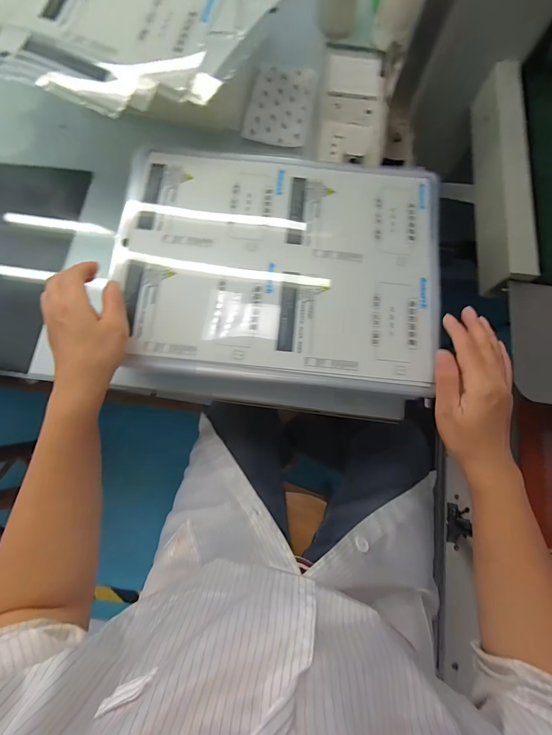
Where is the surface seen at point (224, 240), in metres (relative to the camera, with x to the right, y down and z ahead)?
(-0.062, -0.154, 0.402)

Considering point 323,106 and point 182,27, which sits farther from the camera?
point 323,106

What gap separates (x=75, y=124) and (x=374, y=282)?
632mm

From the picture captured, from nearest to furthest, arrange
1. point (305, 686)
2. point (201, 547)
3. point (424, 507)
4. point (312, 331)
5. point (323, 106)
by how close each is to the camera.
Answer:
point (305, 686)
point (312, 331)
point (201, 547)
point (424, 507)
point (323, 106)

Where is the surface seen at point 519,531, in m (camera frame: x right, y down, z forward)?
(0.224, 0.151, 0.306)

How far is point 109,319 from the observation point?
32.5 cm

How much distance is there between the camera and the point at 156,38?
0.381m

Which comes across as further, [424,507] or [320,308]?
[424,507]

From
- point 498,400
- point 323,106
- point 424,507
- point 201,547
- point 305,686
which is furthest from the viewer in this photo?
point 323,106

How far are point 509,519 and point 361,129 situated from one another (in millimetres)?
603

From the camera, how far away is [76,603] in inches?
12.39

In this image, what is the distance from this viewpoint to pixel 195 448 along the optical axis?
0.557 m

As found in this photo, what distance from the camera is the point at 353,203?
41.8 centimetres

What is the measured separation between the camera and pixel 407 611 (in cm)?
44.1

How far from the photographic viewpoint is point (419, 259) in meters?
0.402

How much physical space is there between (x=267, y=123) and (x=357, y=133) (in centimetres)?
15.2

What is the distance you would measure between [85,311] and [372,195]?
0.361 m

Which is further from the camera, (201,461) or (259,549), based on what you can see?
(201,461)

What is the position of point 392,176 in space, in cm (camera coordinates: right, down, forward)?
(15.2, -25.1, 43.5)

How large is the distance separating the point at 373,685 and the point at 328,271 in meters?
0.365

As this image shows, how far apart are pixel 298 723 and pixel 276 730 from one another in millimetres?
17

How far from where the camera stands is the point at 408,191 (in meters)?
0.428

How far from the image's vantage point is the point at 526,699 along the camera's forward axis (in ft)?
0.820
